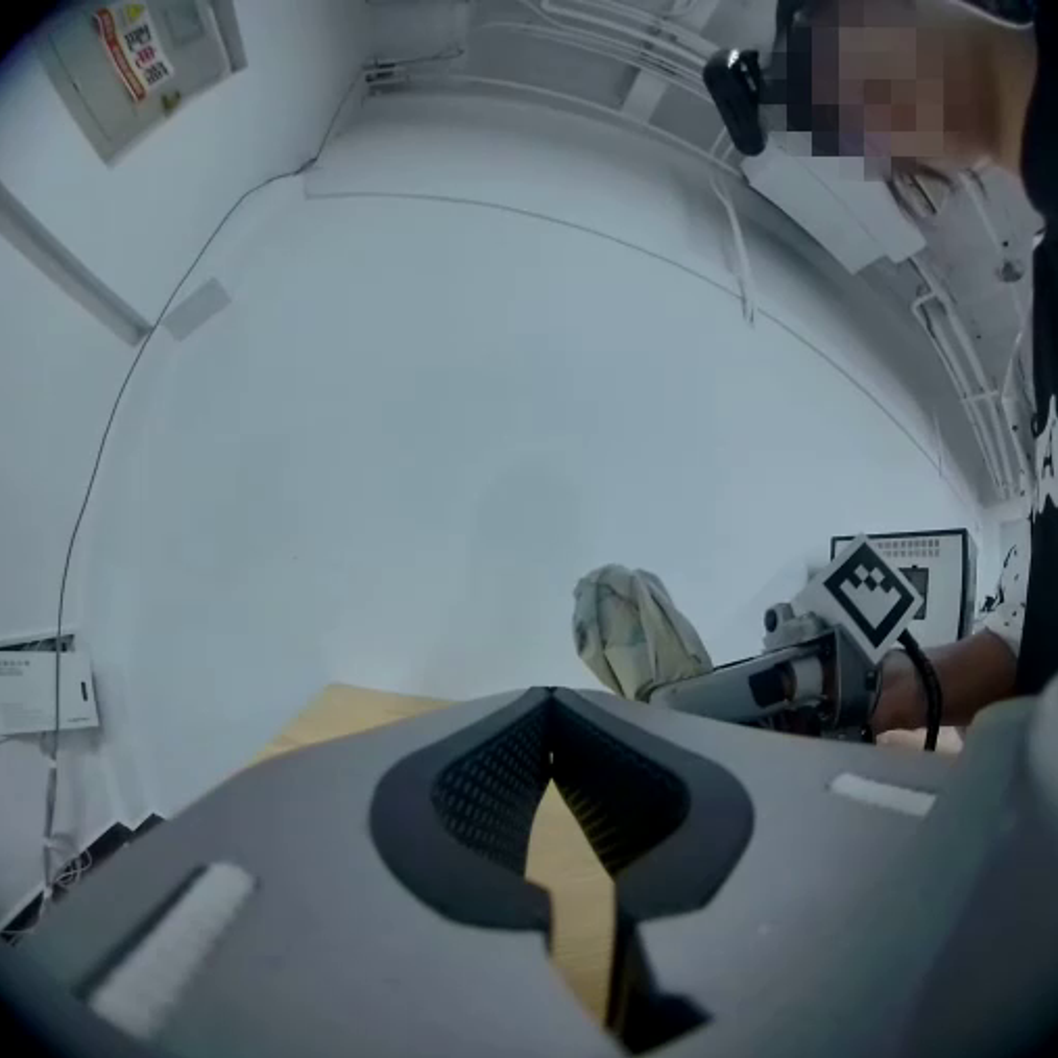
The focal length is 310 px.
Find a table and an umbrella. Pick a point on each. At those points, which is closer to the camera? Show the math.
Table: at (330, 720), depth ≈ 42.3 cm
Umbrella: at (637, 633), depth ≈ 21.1 cm
Compare the depths: 21.1 < 42.3
Closer: umbrella
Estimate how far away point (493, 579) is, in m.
0.644
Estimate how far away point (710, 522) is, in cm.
78.1
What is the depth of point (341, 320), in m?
0.611
